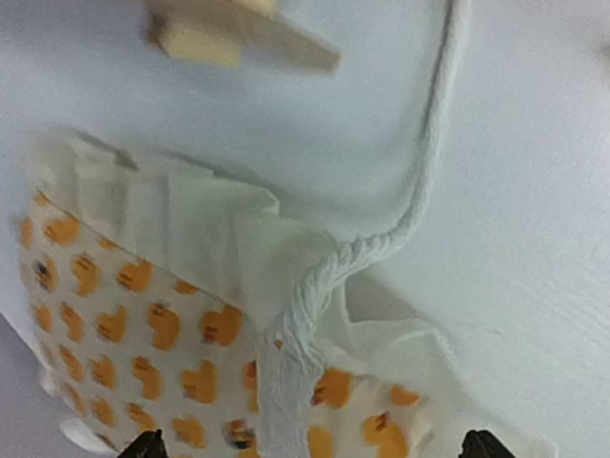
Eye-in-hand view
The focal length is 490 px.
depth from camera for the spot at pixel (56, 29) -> That's 26.0cm.
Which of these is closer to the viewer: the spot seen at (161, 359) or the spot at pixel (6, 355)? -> The closer one is the spot seen at (161, 359).
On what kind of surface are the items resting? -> The items are resting on a plain, pale surface.
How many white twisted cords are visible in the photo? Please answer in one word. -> One
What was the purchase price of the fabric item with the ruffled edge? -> Cannot be determined from the photo.
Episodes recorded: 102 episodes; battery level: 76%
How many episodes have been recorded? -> 102 episodes
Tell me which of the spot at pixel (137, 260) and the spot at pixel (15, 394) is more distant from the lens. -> The more distant is the spot at pixel (15, 394).
